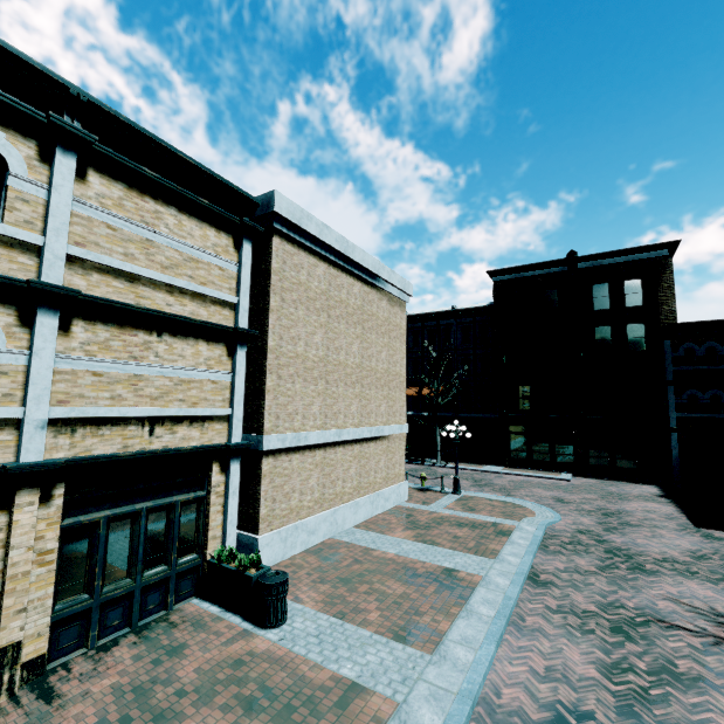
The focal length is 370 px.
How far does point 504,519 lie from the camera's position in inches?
580

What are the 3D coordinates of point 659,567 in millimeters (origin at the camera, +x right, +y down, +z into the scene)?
(8606, 5964, 10903)

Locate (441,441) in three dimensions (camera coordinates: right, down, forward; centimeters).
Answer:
(740, 740, 3489)

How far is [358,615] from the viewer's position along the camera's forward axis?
7.86 m

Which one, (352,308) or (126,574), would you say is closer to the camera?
(126,574)

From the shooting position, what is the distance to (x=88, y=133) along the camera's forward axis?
6523 mm

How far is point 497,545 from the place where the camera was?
39.5 ft

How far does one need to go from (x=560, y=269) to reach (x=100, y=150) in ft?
92.1

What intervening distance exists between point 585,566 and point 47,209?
598 inches

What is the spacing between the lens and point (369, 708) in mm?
5474

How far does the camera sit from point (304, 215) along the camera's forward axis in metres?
11.8

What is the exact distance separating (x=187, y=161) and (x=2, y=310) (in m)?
4.68

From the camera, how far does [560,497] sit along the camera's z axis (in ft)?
63.0

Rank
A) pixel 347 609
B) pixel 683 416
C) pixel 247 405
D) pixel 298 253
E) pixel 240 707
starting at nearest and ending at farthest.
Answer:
pixel 240 707 → pixel 347 609 → pixel 247 405 → pixel 298 253 → pixel 683 416

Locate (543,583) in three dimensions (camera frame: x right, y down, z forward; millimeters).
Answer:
(4729, 5768, 9794)

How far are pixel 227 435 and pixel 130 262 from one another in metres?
4.38

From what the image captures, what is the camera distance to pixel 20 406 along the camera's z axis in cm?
586

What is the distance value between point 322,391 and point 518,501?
39.3ft

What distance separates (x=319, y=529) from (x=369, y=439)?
4141 mm

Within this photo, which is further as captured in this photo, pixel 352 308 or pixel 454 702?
pixel 352 308

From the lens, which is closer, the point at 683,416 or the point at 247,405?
the point at 247,405

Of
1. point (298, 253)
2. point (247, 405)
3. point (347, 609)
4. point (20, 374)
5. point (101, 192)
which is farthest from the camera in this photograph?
point (298, 253)

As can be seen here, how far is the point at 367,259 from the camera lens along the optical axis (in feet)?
49.4
